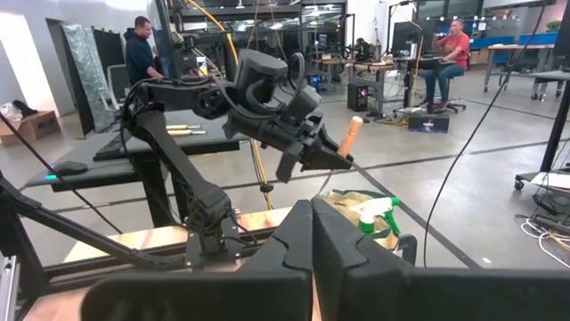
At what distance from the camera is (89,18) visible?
503.5 centimetres

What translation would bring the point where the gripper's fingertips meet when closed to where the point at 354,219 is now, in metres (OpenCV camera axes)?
(0.133, 0.095, 0.459)

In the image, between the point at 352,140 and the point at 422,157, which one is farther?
the point at 422,157

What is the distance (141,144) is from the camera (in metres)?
1.040

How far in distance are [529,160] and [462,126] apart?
1.289 metres

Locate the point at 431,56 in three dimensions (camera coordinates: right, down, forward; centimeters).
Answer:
(220.7, -156.3, 422.7)

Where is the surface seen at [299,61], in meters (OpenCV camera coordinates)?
(0.026, -0.148, 0.422)

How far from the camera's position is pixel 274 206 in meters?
2.505

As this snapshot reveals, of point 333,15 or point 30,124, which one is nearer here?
point 30,124

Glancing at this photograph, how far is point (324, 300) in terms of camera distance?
0.271 feet

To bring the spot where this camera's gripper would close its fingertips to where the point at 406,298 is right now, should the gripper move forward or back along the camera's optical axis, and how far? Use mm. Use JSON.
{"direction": "back", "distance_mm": 69}

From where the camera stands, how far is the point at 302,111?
17.25 inches

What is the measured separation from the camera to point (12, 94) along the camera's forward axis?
4650 mm

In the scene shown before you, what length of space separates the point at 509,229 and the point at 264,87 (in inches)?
94.31

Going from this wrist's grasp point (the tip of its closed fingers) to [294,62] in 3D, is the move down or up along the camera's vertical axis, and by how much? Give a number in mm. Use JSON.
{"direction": "up", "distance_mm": 167}

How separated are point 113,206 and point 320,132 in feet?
8.978

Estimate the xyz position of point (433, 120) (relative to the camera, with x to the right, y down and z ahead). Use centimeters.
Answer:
(212.3, -58.5, 402.8)

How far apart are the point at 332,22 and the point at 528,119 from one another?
3817 mm

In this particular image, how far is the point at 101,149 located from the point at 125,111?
692 mm

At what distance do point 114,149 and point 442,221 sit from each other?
87.65 inches

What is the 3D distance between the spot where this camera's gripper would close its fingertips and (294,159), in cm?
29.4

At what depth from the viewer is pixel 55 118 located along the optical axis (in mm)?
5018

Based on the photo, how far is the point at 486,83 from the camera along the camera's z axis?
20.486 feet

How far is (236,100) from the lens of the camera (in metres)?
0.460

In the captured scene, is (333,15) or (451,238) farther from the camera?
(333,15)

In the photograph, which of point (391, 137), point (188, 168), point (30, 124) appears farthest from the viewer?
point (30, 124)

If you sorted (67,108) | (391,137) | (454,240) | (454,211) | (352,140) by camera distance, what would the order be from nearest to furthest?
1. (352,140)
2. (454,240)
3. (454,211)
4. (391,137)
5. (67,108)
